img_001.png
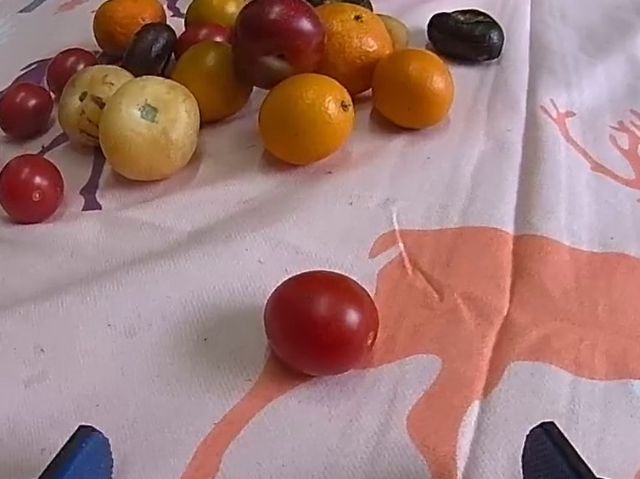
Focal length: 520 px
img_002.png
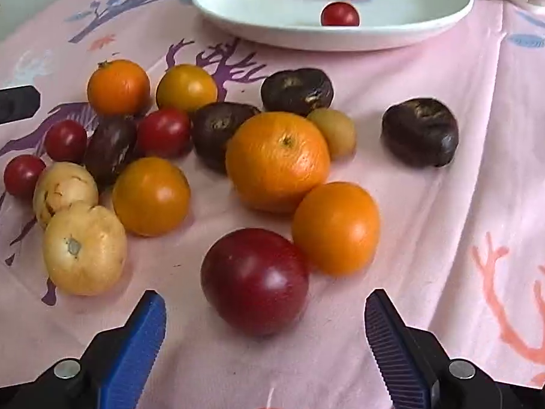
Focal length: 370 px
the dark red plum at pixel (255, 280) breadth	4.1cm.
